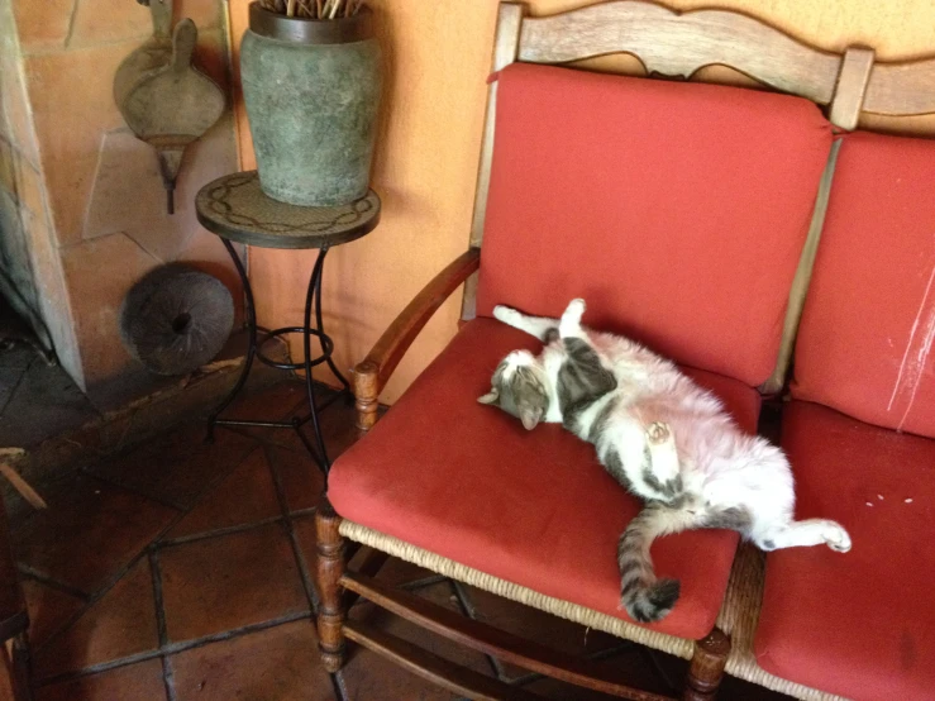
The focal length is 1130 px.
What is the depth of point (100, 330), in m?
2.15
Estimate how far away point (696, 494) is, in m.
1.60
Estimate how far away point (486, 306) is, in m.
1.94
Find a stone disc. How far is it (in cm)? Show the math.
Pixel: (176, 319)
Opposite edges: (124, 344), (229, 292)
Size in the image = √((229 − 124)² + (344 − 292)²) = 117 px
Actual size ≈ 23.0 cm
Depth = focal length × actual size ÷ size in the image = 1130 × 23.0 ÷ 117 = 222.1 cm
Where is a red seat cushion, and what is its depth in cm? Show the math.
Pixel: (518, 490)
Opposite edges: (373, 429), (726, 573)
Size in the image = √((726 − 373)² + (573 − 429)²) = 381 px
Actual size ≈ 53.5 cm
Depth = focal length × actual size ÷ size in the image = 1130 × 53.5 ÷ 381 = 158.7 cm
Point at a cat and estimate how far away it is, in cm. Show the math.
Pixel: (653, 447)
Opposite edges: (494, 310), (845, 551)
Size in the image = √((845 − 494)² + (551 − 310)²) = 426 px
Actual size ≈ 62.2 cm
Depth = focal length × actual size ÷ size in the image = 1130 × 62.2 ÷ 426 = 165.0 cm
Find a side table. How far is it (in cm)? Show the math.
Pixel: (291, 232)
Opposite edges: (256, 171), (324, 472)
Size in the image = √((324 − 256)² + (472 − 171)²) = 309 px
Actual size ≈ 51.1 cm
Depth = focal length × actual size ÷ size in the image = 1130 × 51.1 ÷ 309 = 186.9 cm
